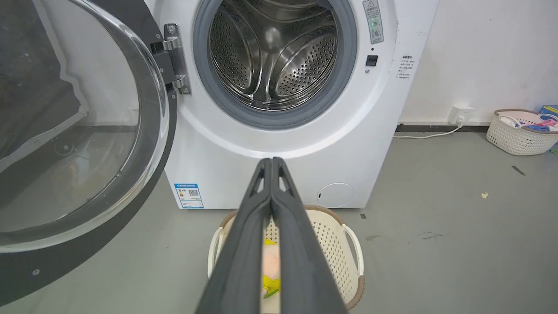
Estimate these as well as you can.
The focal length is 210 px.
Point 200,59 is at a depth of 44.3cm.
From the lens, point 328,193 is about 64.5cm away.
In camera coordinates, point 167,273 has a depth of 55.2cm.
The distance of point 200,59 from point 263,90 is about 43.6cm.
